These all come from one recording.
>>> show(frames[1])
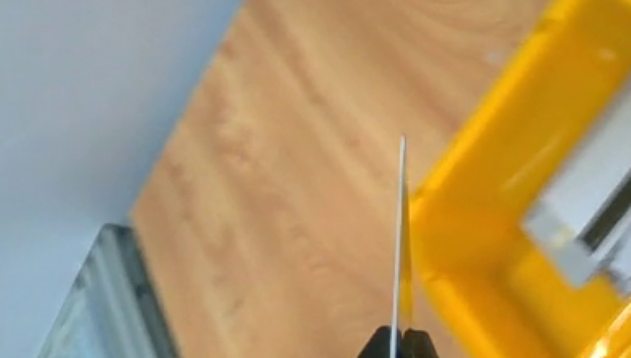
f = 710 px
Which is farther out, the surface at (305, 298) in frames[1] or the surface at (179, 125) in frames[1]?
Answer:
The surface at (179, 125) in frames[1]
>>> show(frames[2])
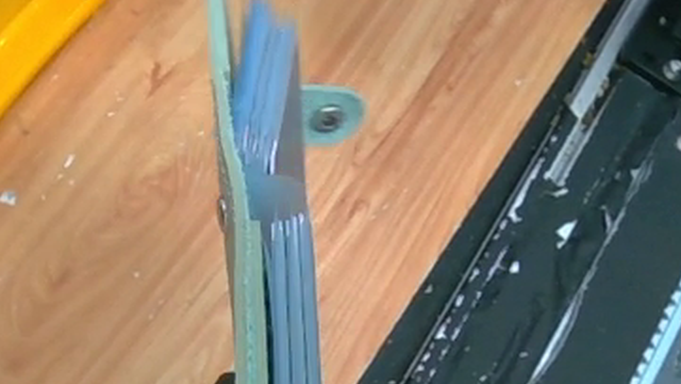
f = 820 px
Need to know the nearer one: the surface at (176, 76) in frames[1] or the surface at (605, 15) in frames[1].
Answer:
The surface at (605, 15) in frames[1]
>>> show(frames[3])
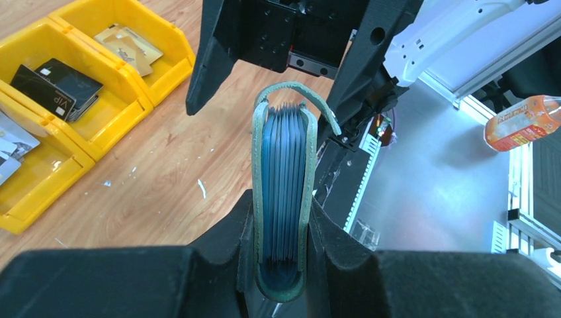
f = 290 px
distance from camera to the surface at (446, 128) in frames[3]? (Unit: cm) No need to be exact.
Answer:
75 cm
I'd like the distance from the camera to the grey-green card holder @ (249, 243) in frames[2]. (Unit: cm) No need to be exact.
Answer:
10 cm
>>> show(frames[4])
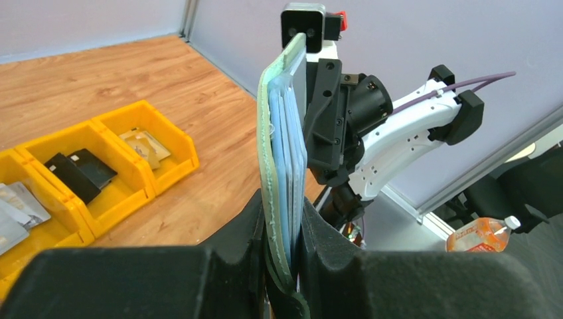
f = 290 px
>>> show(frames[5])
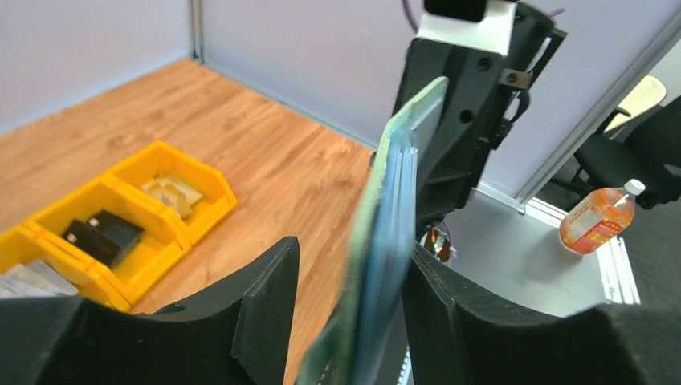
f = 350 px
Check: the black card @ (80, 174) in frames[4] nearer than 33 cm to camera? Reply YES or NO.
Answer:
NO
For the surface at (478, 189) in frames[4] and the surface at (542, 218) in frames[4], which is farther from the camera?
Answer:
The surface at (478, 189) in frames[4]
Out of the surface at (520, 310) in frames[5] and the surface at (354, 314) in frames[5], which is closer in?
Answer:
The surface at (520, 310) in frames[5]
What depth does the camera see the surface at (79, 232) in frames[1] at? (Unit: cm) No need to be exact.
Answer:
77 cm
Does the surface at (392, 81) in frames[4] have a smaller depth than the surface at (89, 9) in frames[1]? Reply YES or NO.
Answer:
NO
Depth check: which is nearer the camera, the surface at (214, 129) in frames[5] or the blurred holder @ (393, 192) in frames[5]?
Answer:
The blurred holder @ (393, 192) in frames[5]
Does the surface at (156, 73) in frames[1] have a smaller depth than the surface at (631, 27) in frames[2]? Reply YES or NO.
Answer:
NO
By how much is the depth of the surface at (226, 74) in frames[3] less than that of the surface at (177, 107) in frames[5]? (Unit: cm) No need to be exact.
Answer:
62 cm
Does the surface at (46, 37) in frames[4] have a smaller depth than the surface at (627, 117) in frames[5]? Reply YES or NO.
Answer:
YES
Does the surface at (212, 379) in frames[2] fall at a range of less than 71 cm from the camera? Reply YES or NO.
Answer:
YES
